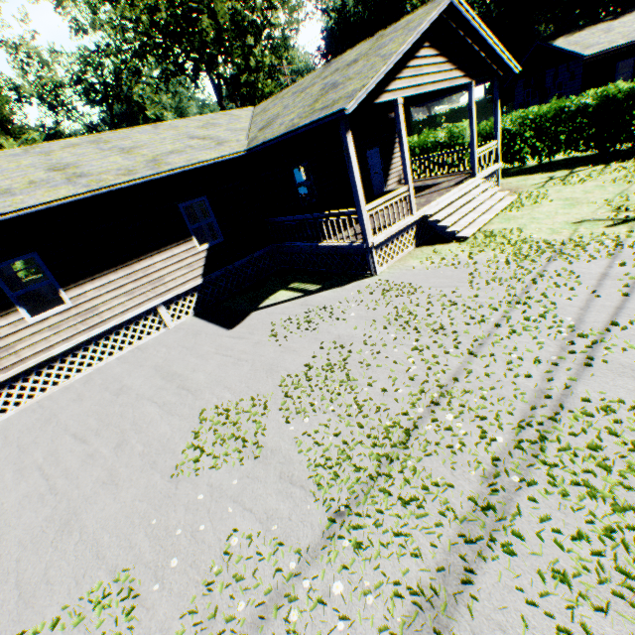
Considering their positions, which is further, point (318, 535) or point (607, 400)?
point (607, 400)

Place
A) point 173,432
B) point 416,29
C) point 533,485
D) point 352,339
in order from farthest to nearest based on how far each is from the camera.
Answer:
point 416,29 → point 352,339 → point 173,432 → point 533,485

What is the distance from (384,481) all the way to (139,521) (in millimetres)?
3485

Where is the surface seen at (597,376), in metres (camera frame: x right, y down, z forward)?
(3.96, 0.83, 4.48)

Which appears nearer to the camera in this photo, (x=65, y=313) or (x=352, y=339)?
(x=352, y=339)

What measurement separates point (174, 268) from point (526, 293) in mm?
10031

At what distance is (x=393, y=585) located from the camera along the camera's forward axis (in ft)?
10.0

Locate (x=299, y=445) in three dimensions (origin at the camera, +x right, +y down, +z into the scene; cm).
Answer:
(-28, 196, 484)

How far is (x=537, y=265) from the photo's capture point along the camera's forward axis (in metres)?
7.70

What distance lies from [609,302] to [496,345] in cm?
231

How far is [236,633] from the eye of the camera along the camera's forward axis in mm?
3072

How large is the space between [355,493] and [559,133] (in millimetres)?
19642

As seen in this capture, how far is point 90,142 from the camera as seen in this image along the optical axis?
1165 cm

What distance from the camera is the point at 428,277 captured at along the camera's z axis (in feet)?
28.8

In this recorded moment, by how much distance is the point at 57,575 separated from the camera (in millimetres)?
4102

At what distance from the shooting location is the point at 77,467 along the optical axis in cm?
584

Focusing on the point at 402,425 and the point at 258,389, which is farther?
the point at 258,389

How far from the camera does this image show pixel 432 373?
5.45m

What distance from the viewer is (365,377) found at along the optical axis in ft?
19.1

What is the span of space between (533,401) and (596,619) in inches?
94.4

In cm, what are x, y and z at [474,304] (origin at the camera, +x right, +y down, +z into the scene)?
(345, -29, 697)

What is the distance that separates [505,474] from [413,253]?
8147 millimetres

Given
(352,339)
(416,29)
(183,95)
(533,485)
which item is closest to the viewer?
(533,485)
